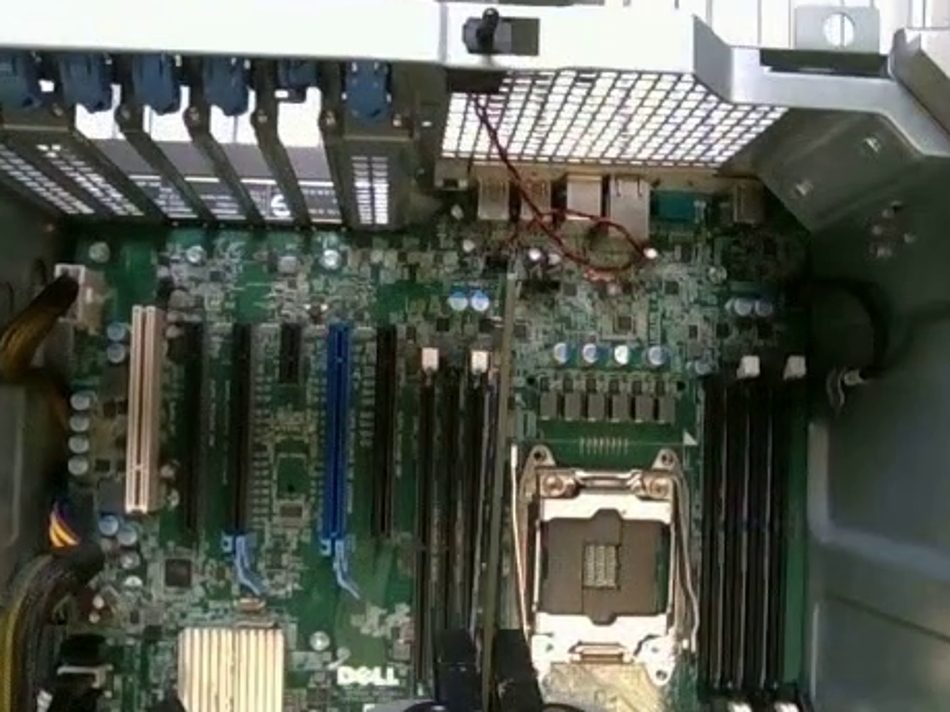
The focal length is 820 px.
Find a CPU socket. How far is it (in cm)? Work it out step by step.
Position in the image: (597, 564)
Opposite edges: (597, 470), (597, 663)
Size in pixels = 663 - 470 = 193 px
Actual size ≈ 8.3 cm
Distance from the camera = focal length × actual size / size in pixels = 820 × 8.3 / 193 = 35.3 cm
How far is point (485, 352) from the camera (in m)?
0.337
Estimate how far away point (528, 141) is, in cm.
29.5
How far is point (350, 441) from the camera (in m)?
0.352
